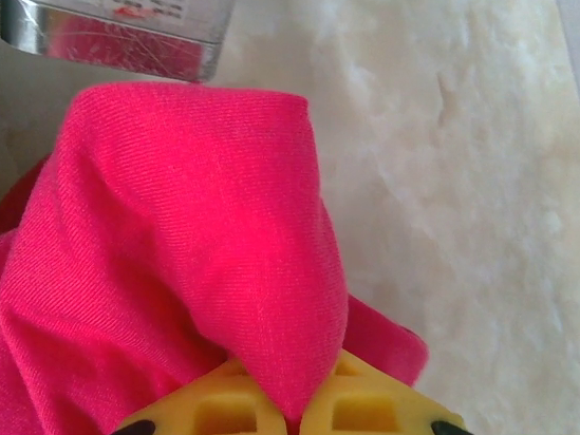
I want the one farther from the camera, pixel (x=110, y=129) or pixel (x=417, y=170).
pixel (x=417, y=170)
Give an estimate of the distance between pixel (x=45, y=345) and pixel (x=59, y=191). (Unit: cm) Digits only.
3.5
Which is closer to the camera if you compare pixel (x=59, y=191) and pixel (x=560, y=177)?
pixel (x=59, y=191)
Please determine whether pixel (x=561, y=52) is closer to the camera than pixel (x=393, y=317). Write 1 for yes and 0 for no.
0
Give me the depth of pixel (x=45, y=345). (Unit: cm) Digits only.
8.7
